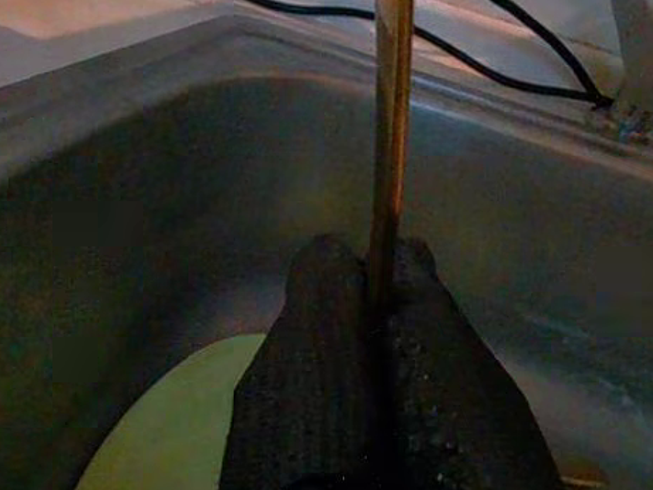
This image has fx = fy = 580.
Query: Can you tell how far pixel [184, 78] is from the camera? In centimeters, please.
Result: It's roughly 26.8 cm from the lens.
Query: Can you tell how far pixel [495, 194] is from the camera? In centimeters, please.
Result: It's roughly 33.9 cm from the lens.
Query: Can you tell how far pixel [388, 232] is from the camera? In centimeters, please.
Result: It's roughly 7.9 cm from the lens.
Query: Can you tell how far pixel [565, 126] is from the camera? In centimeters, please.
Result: It's roughly 33.7 cm from the lens.
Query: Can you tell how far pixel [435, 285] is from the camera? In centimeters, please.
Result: It's roughly 8.1 cm from the lens.
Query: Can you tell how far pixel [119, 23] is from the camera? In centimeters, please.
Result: It's roughly 31.0 cm from the lens.
